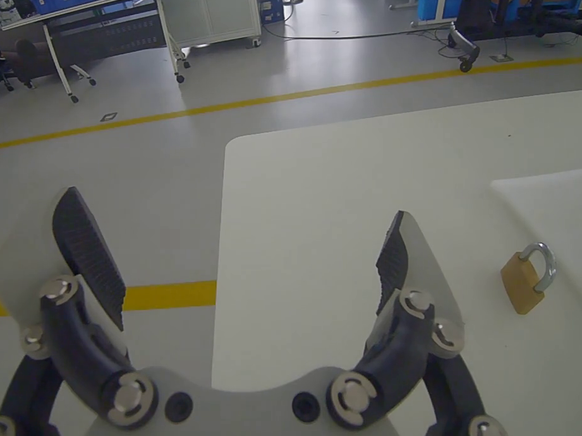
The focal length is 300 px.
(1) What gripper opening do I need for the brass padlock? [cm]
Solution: 3.7
